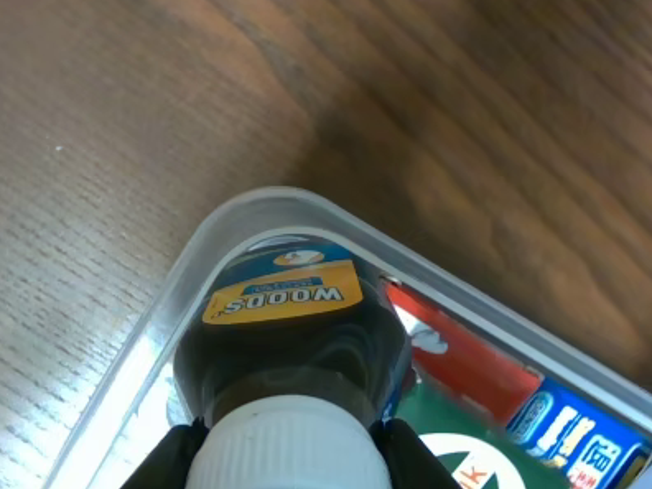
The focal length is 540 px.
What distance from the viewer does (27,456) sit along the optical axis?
20.3 cm

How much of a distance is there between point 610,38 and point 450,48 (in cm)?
6.0

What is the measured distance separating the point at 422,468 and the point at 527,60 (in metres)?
0.176

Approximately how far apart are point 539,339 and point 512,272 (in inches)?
1.23

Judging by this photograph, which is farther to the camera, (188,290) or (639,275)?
(639,275)

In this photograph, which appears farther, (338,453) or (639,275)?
(639,275)

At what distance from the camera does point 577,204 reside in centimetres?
21.8

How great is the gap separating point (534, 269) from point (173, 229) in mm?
142

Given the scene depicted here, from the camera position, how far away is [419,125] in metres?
0.203

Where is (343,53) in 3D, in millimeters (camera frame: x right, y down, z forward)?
(6, -68, 195)

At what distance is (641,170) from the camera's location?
0.219m

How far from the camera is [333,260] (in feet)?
0.428

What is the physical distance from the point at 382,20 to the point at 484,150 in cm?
6.1

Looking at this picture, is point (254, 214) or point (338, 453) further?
point (254, 214)

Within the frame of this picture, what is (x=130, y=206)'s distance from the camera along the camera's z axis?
19.2cm

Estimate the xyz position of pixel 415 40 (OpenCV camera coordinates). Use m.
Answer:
(0.032, -0.073, 0.198)

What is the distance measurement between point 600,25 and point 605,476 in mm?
164

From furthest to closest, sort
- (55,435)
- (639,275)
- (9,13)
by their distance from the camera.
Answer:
(639,275) > (55,435) > (9,13)

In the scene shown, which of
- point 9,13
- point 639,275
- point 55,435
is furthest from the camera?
point 639,275

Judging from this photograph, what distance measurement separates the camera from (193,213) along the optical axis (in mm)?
197

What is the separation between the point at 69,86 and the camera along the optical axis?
0.182 m

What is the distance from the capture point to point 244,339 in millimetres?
95

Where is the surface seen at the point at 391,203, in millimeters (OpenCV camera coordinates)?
(24, -15, 207)
